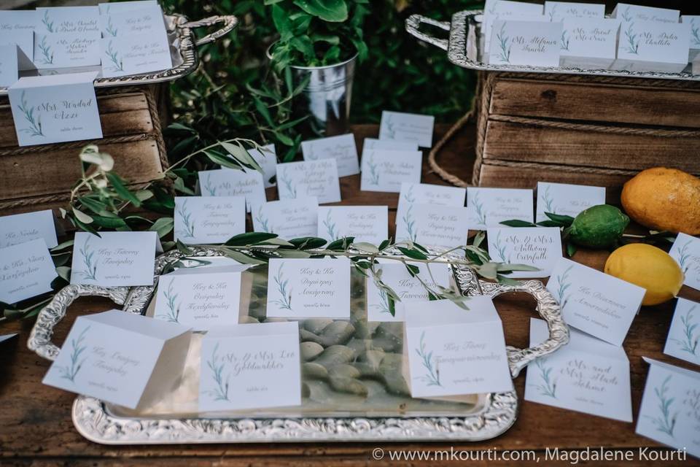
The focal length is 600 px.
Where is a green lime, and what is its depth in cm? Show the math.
Position in the image: (598, 227)
Opposite edges: (566, 235), (628, 218)
Size in pixels = sqrt((628 - 566)^2 + (235 - 218)^2) = 64 px
Physical size ≈ 7.4 cm
Depth = focal length * physical size / size in pixels = 600 * 7.4 / 64 = 69.4 cm
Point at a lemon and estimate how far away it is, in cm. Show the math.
Position in the image: (647, 271)
Opposite edges: (612, 253), (679, 288)
Size in pixels = sqrt((679 - 612)^2 + (288 - 253)^2) = 76 px
Physical size ≈ 7.9 cm
Depth = focal length * physical size / size in pixels = 600 * 7.9 / 76 = 62.4 cm
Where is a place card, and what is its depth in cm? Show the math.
Position in the image: (119, 359)
Opposite edges: (52, 365), (186, 353)
Size in pixels = sqrt((186 - 52)^2 + (365 - 353)^2) = 135 px
Physical size ≈ 12.0 cm
Depth = focal length * physical size / size in pixels = 600 * 12.0 / 135 = 53.3 cm
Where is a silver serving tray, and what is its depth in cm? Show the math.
Position in the image: (312, 411)
Opposite edges: (31, 349), (560, 346)
Size in pixels = sqrt((560 - 31)^2 + (349 - 346)^2) = 529 px
Physical size ≈ 45.7 cm
Depth = focal length * physical size / size in pixels = 600 * 45.7 / 529 = 51.8 cm
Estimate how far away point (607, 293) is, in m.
0.61
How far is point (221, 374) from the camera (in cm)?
53.8
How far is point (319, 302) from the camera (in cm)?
61.2
